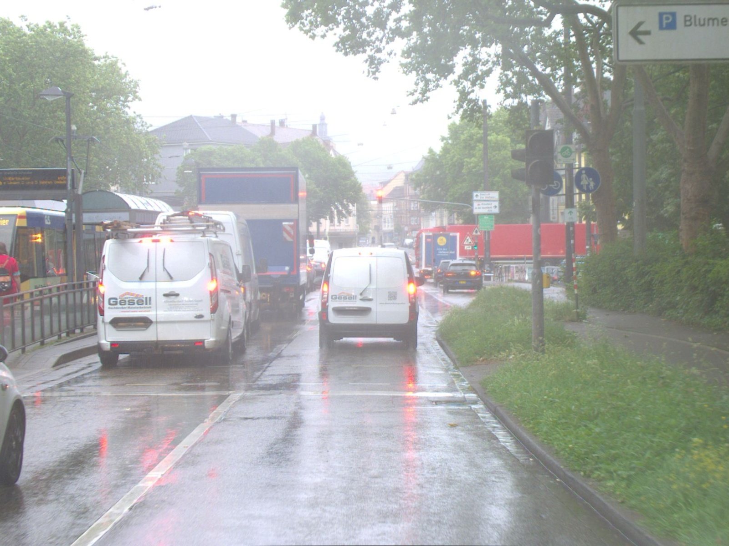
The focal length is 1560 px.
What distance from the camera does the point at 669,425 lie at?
1113 cm

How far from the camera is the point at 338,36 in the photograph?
41662mm

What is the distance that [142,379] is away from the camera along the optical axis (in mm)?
22763

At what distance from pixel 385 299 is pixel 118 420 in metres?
5.86

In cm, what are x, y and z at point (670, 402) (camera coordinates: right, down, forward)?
(252, 106, 1285)

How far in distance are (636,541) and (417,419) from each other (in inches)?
710

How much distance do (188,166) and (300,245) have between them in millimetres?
3430

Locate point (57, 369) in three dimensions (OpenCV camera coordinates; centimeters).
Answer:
(-461, 144, 2347)

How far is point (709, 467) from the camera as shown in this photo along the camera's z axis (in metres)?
9.81

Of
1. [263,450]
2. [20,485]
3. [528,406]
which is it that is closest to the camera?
[20,485]

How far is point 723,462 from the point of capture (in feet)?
32.8

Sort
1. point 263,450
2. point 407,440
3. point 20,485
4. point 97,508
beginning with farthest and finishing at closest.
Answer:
1. point 263,450
2. point 407,440
3. point 97,508
4. point 20,485

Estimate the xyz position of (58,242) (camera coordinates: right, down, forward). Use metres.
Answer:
(-7.76, -0.77, 39.60)

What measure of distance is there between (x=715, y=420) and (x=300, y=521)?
28952mm

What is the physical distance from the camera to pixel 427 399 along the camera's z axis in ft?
88.3

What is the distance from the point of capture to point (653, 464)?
33.1ft

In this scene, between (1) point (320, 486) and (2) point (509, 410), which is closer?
(2) point (509, 410)

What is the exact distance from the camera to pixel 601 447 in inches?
446

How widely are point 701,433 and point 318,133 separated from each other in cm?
2887

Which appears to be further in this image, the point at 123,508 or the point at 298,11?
the point at 298,11

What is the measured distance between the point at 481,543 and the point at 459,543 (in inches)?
5.2

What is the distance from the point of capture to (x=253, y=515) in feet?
128

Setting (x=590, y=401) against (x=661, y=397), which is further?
(x=590, y=401)
